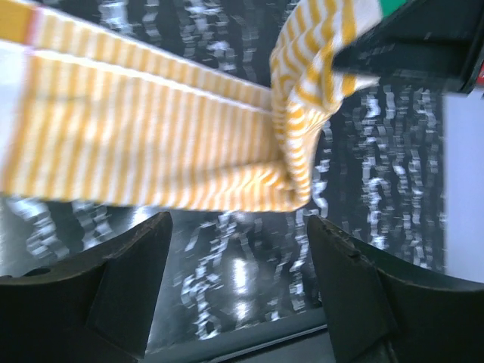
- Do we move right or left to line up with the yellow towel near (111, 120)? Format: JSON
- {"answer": "left"}
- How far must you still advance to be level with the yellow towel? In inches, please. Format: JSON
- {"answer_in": 7.2}
